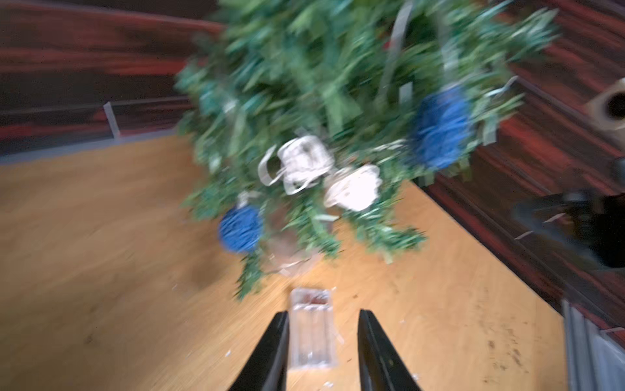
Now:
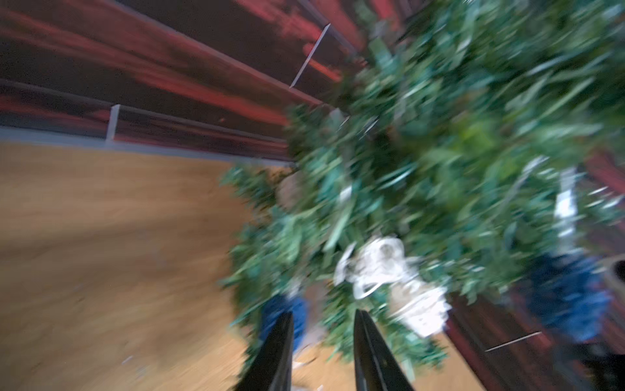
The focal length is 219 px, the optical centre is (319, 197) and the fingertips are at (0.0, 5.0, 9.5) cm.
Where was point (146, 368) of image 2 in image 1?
[190, 290]
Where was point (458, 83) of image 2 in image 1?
out of view
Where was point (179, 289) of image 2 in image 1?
[200, 236]
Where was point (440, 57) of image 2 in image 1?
out of view
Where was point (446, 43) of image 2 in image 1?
out of view
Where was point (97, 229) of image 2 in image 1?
[129, 206]
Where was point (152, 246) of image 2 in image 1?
[172, 210]
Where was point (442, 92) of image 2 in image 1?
out of view
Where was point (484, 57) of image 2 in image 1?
out of view
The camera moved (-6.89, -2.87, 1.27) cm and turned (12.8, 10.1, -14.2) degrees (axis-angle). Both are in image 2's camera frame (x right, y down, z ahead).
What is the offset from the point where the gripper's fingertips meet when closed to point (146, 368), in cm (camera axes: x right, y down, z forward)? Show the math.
In image 1: (190, 290)
Lens distortion: small
Corrected for the turn = (190, 290) rotated by (-12.8, -10.1, 14.2) degrees = (76, 323)
Parallax in x = 76 − 146 = -70 px
Pixels from centre = 76 − 319 = -243 px
Depth = (focal length × move right − pixels from centre × move ahead) / parallax = (219 × (-6.89) − (-243) × 1.27) / (-70) = (-1508.91 − (-308.61)) / (-70) = -1200.3 / (-70) = 17.1 cm
Right of the camera ≈ -13.6 cm
Down from the camera ≈ 12.4 cm
Offset = (right, down, depth) − fingertips = (-13.6, 12.4, 17.1) − (0.0, 5.0, 9.5) = (-13.6, 7.4, 7.6) cm
Between the fingers? no
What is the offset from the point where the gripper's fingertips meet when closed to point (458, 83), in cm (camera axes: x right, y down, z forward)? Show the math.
In image 1: out of view, so can't triangulate
Depth ≈ 10.9 cm
Right of the camera ≈ 6.9 cm
Down from the camera ≈ -5.3 cm
Offset = (right, down, depth) − fingertips = (6.9, -5.3, 10.9) − (0.0, 5.0, 9.5) = (6.9, -10.3, 1.4) cm
Between the fingers? no
